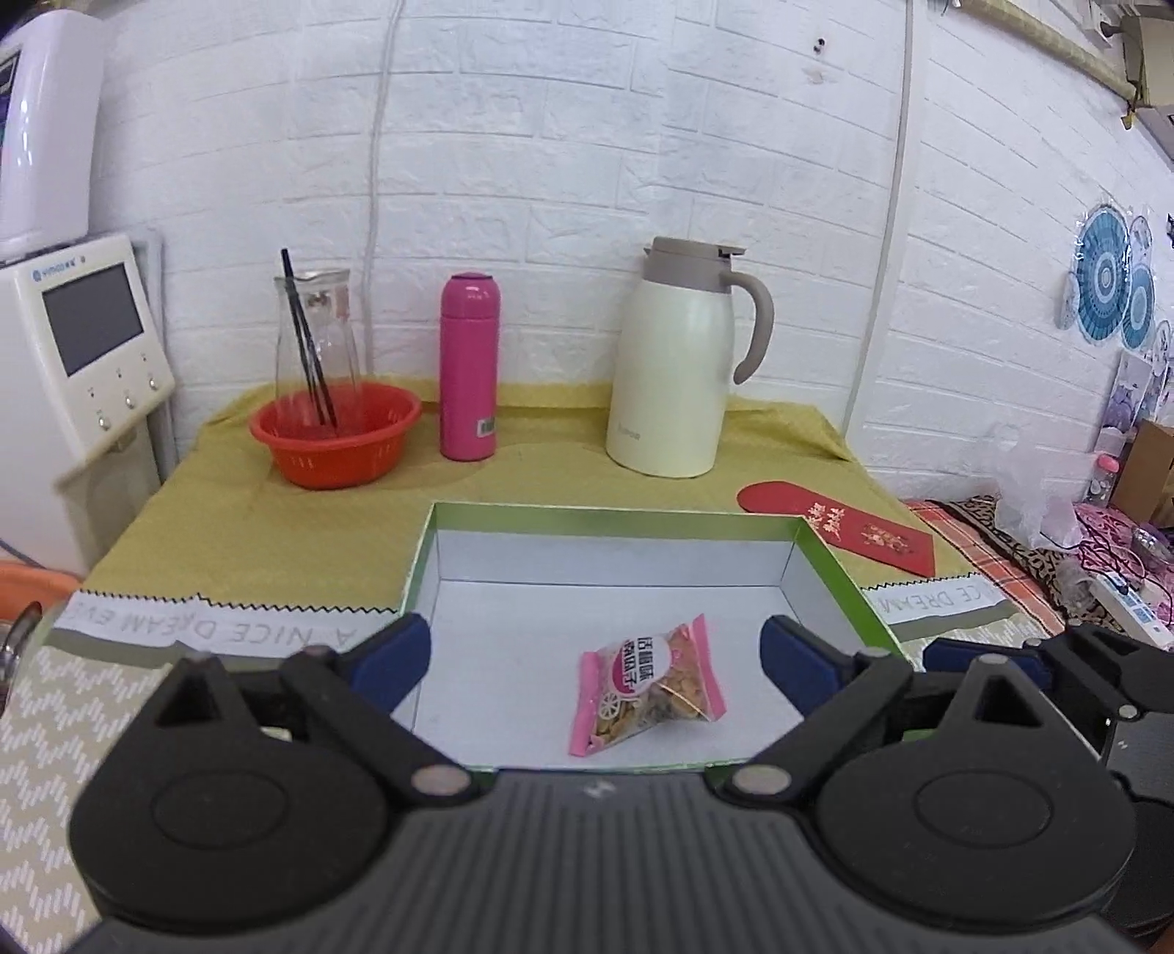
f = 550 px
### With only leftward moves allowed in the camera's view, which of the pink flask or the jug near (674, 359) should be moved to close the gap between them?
the jug

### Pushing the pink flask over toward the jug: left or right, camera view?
right

